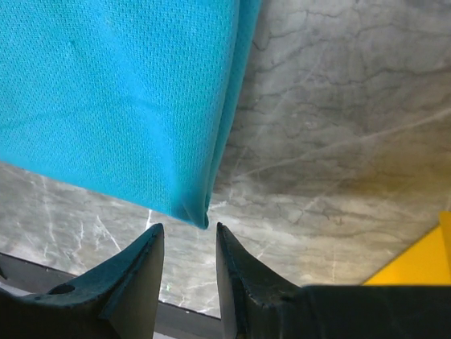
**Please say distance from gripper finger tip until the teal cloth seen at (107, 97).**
69 mm

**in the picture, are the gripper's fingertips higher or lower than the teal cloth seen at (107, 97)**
lower

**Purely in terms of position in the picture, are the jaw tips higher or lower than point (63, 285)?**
higher

